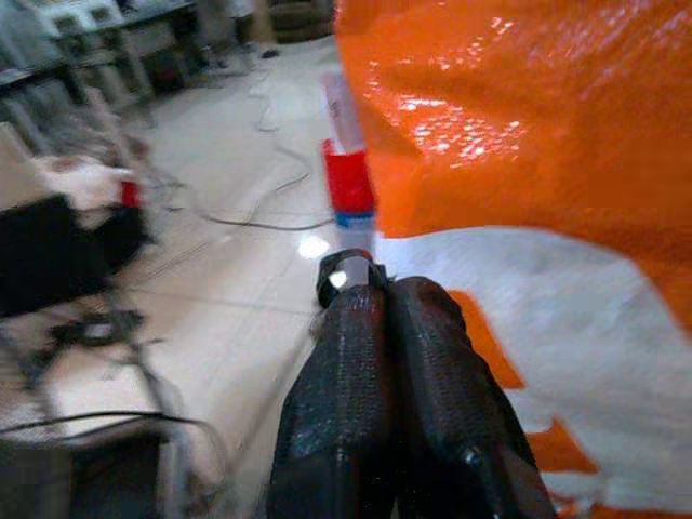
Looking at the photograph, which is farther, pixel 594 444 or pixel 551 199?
pixel 594 444

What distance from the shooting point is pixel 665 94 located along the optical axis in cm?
14.6

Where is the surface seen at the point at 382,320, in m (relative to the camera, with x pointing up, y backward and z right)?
(-0.012, -0.077, 0.007)

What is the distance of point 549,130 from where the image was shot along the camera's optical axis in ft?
0.55

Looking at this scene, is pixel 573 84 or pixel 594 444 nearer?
pixel 573 84

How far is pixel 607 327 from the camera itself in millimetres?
190

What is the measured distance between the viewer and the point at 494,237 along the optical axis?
0.20m

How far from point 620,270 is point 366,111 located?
0.473ft

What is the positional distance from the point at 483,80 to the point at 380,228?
99mm

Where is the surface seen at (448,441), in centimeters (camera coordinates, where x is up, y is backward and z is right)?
(-2.4, -5.7, 1.3)

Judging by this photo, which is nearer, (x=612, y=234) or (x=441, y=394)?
(x=441, y=394)

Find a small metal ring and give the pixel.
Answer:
[344,274]

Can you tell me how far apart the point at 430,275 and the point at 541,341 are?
61 millimetres

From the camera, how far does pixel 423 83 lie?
19.9cm

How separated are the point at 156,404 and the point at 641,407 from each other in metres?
0.67

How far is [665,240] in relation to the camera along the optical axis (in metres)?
0.16

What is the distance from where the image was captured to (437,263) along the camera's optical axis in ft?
0.73

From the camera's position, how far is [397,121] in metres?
0.21
